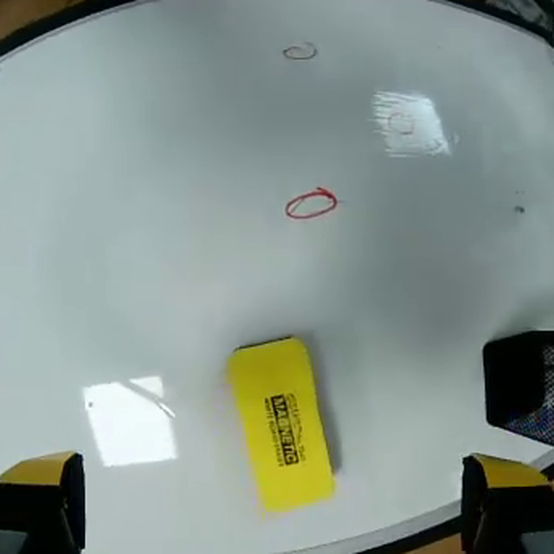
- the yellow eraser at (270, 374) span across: 4.6 centimeters
